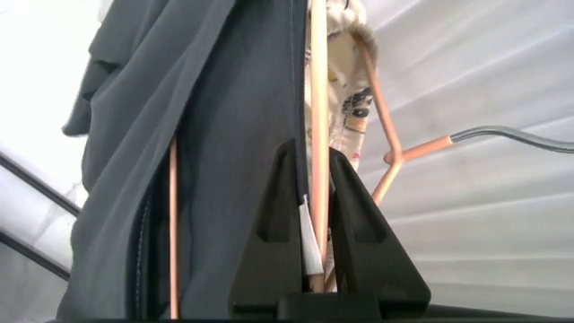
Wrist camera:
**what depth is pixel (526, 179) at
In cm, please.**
Pixel (526, 179) is at a depth of 71.8 centimeters.

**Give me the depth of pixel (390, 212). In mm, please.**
Relative to the camera, pixel (390, 212) sits at a depth of 1032 millimeters.

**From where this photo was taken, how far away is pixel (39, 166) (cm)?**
Pixel (39, 166) appears at a camera distance of 83.0 centimeters.

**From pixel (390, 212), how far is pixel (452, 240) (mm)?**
Pixel (390, 212) and pixel (452, 240) are 224 millimeters apart.

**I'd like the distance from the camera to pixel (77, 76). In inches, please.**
Pixel (77, 76) appears at a camera distance of 37.3 inches.

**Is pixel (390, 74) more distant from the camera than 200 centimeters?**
No.

